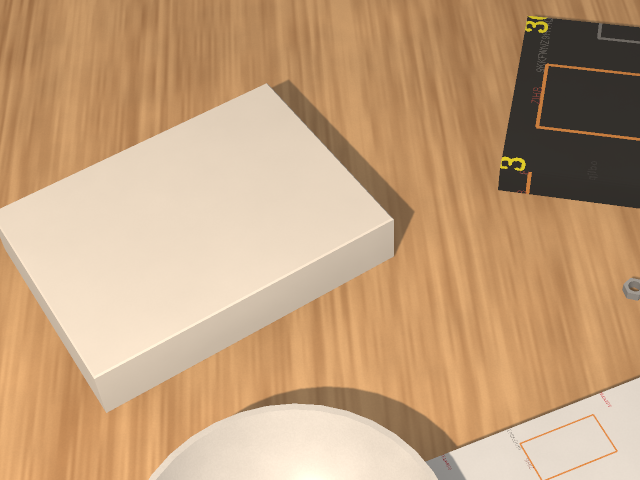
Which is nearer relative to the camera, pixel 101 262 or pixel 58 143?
pixel 101 262

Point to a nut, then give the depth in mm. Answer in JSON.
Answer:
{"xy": [629, 292], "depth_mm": 588}

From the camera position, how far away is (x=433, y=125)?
67.7 cm

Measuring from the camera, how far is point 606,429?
53.2 cm

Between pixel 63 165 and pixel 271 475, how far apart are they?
0.790 feet

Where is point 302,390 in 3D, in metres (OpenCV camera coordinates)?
(-0.008, 0.072, 0.567)

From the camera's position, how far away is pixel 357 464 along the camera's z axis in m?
0.519

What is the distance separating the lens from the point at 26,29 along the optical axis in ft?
2.463

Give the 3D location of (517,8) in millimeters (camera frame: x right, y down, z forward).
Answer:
(122, -144, 739)

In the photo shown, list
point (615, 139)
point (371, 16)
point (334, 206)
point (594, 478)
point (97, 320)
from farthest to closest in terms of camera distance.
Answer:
point (371, 16), point (615, 139), point (334, 206), point (97, 320), point (594, 478)

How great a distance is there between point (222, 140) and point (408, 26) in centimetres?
16.5

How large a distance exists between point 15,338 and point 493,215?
0.835 ft

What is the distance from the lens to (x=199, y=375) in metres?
0.576

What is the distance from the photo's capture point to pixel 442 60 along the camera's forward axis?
2.335 ft

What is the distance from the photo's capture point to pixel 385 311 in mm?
595

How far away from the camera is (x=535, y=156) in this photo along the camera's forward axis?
63.5 centimetres

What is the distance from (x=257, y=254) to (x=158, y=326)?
2.42 inches

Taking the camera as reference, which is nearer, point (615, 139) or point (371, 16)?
point (615, 139)
